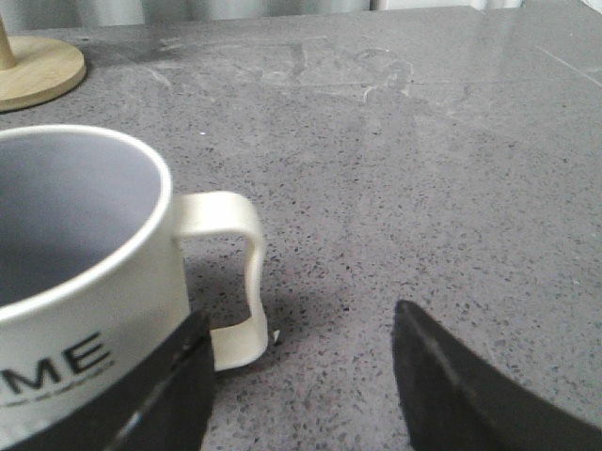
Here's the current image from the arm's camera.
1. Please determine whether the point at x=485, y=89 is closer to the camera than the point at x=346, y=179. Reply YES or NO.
NO
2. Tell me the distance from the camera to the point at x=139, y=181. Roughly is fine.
approximately 15 cm
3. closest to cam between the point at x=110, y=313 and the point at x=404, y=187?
the point at x=110, y=313
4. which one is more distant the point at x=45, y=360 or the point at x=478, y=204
the point at x=478, y=204
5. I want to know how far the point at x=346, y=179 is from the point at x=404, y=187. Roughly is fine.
approximately 4 cm
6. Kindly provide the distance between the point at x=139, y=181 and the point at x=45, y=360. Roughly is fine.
approximately 6 cm
